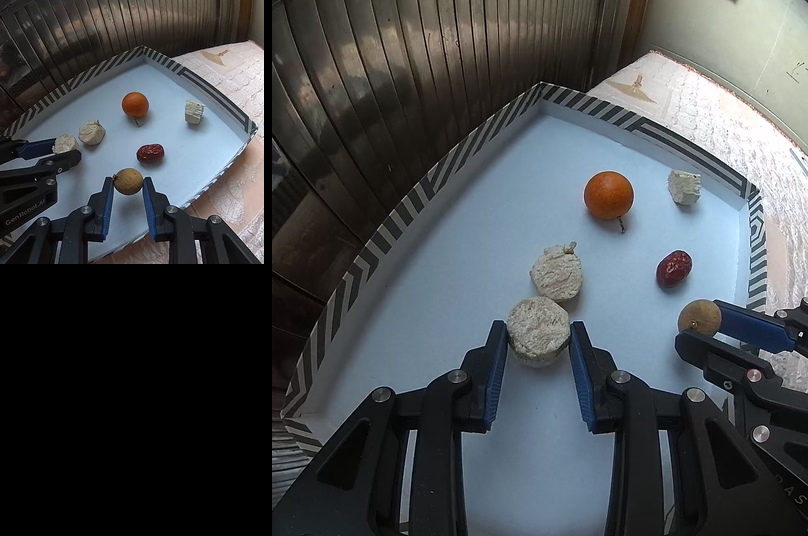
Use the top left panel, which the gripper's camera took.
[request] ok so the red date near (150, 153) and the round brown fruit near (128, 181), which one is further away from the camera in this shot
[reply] The red date
